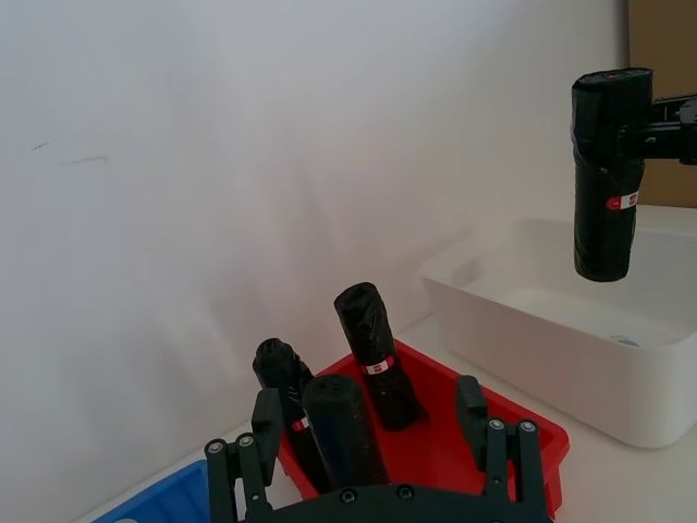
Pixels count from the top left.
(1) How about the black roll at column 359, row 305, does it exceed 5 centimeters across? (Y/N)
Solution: N
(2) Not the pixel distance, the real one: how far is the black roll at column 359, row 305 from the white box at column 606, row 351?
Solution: My estimate is 20.1 centimeters.
